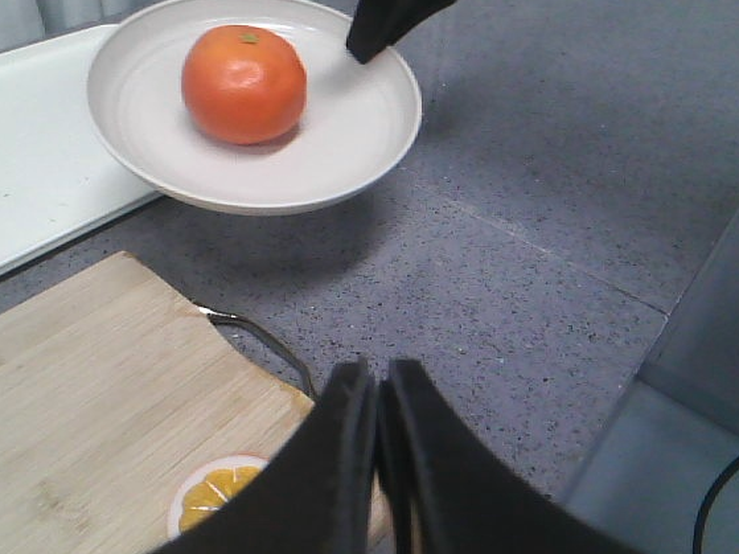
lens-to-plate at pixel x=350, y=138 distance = 405mm
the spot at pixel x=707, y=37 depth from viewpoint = 749mm
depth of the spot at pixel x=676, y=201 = 517mm
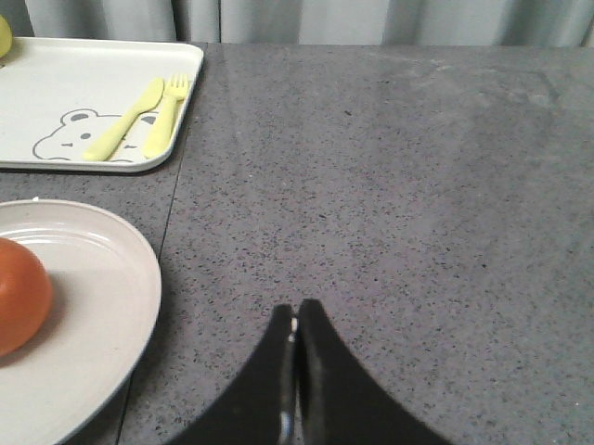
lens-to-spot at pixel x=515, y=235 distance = 365mm
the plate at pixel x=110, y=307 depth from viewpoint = 297mm
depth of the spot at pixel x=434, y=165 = 432mm
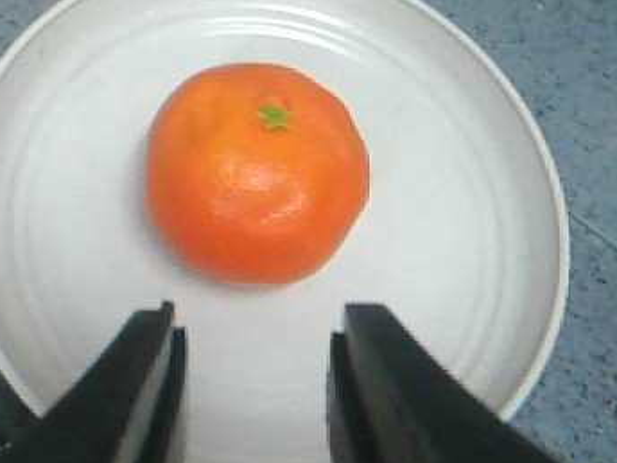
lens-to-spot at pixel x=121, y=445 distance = 83mm
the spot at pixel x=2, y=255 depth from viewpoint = 271mm
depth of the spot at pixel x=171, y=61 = 322mm
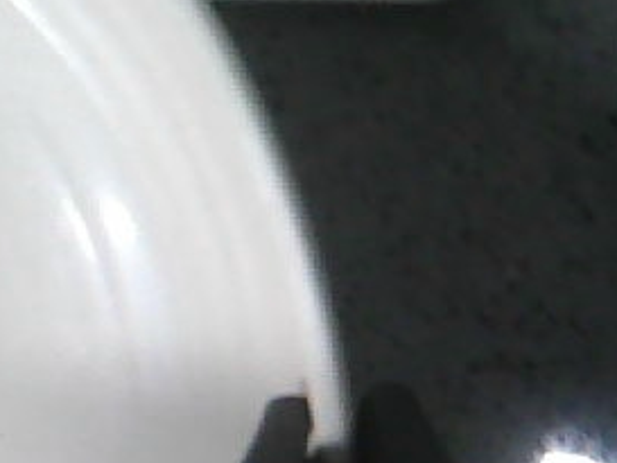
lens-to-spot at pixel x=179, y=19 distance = 130mm
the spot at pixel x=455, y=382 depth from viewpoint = 228mm
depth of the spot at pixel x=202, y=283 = 138mm
